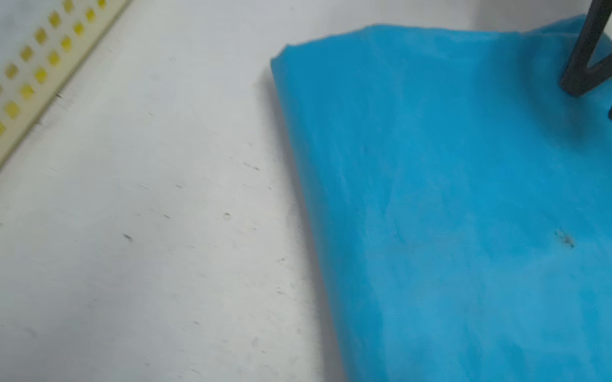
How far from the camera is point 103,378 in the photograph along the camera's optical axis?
141 mm

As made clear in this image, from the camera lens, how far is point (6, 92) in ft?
0.49

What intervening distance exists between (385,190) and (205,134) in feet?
0.33

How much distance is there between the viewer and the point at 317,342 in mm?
149

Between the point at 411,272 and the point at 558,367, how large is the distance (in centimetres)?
7.8

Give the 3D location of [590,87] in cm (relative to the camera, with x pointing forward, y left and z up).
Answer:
(20.1, -17.0, 5.7)

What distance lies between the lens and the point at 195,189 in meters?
0.18

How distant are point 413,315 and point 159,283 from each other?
0.12 meters

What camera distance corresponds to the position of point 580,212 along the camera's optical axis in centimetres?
17.7

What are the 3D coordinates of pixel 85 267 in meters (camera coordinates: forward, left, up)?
(0.158, 0.102, -0.034)

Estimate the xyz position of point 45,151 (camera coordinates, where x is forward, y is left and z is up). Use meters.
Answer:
(0.180, 0.134, 0.019)

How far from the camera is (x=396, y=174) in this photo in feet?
0.54

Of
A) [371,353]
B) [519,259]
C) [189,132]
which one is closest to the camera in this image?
[371,353]

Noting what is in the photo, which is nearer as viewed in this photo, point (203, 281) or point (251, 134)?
point (203, 281)

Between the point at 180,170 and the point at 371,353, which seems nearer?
the point at 371,353

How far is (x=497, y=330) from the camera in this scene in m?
0.15

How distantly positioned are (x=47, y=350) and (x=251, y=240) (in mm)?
96

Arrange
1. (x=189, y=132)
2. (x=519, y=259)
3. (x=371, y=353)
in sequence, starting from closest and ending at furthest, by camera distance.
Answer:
1. (x=371, y=353)
2. (x=519, y=259)
3. (x=189, y=132)

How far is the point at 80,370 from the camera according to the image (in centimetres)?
14.1

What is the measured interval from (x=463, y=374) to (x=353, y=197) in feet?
0.28

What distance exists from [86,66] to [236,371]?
0.18m

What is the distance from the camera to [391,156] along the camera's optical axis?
0.555 ft
